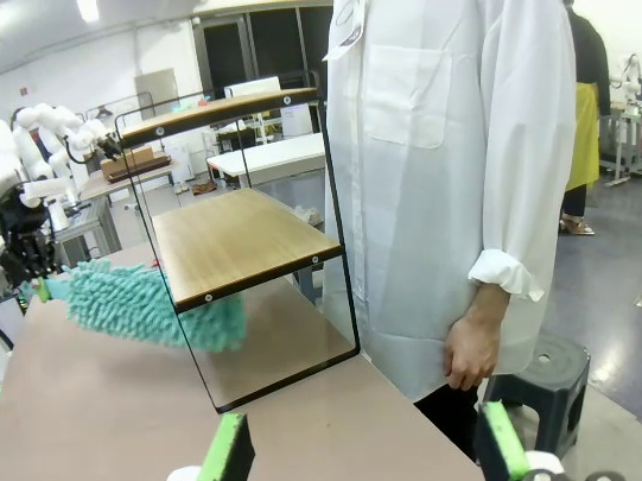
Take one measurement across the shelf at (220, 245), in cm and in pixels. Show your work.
Real size ≈ 20.1 cm
Edges: (164, 265), (298, 218)
Size in the image = √((298 - 164)² + (265 - 218)²) = 142 px
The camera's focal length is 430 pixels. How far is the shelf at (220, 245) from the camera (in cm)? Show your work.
Depth = focal length · real size / size in the image = 430 · 20.1 / 142 = 60.9 cm
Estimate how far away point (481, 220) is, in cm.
55.1
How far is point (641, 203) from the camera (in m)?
2.949
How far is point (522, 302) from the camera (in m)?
0.559
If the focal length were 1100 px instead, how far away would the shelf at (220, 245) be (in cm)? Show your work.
Depth = focal length · real size / size in the image = 1100 · 20.1 / 142 = 155.7 cm
